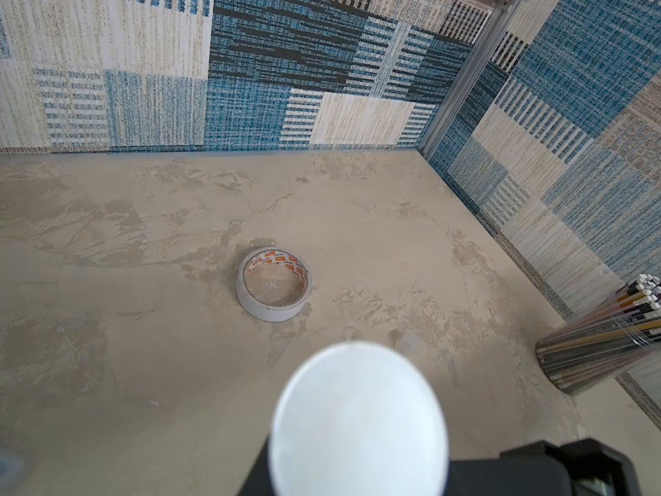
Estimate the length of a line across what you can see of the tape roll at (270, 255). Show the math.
Actual size ≈ 9.4 cm
Edge pixels: (261, 319), (284, 250)
Apparent size = √((284 − 261)² + (319 − 250)²) = 73 px
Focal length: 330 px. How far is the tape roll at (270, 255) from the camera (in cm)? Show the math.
Depth = focal length × actual size / apparent size = 330 × 9.4 / 73 = 42.5 cm
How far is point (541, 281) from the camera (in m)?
0.696
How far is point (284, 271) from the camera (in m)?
0.448
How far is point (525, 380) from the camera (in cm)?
48.4
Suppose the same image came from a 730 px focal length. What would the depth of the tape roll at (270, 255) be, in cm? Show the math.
Depth = focal length × actual size / apparent size = 730 × 9.4 / 73 = 94.0 cm
